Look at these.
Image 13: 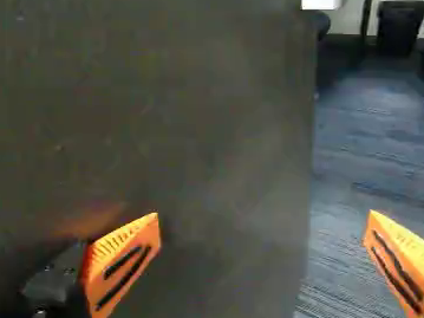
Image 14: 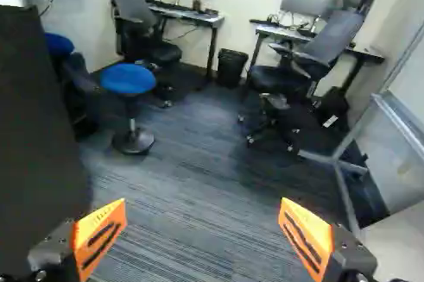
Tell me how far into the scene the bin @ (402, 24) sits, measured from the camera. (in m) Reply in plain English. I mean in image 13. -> Estimated at 2.24 m.
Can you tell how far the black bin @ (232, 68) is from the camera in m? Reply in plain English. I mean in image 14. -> The black bin @ (232, 68) sits about 2.55 m away.
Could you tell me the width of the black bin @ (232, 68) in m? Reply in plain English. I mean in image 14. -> Probably around 0.31 m.
